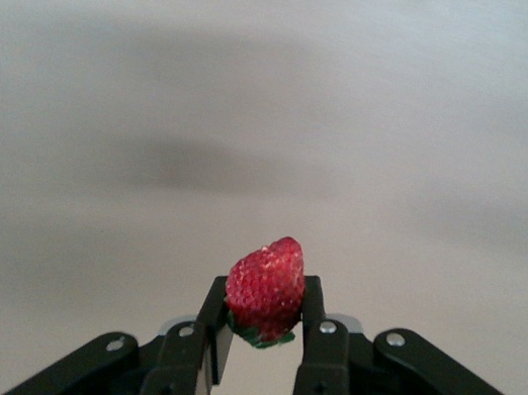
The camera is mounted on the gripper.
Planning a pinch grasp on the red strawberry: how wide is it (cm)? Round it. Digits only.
3
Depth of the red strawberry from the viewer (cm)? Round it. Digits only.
13
